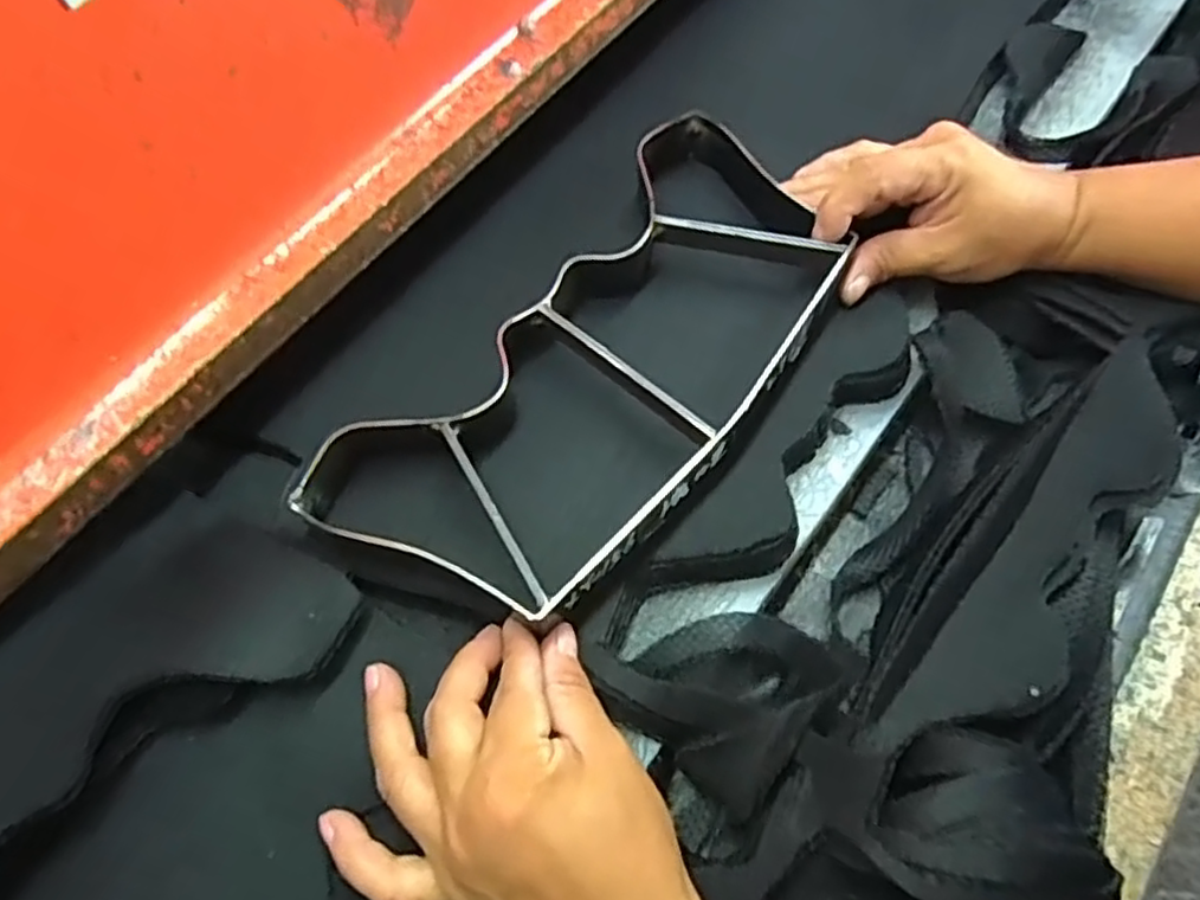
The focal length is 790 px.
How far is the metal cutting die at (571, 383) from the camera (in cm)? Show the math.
Edges: (328, 534), (740, 140)
True size ≈ 27.3 cm
Apparent size = √((740 − 328)² + (534 − 140)²) = 570 px
Depth = focal length × true size ÷ apparent size = 790 × 27.3 ÷ 570 = 37.8 cm
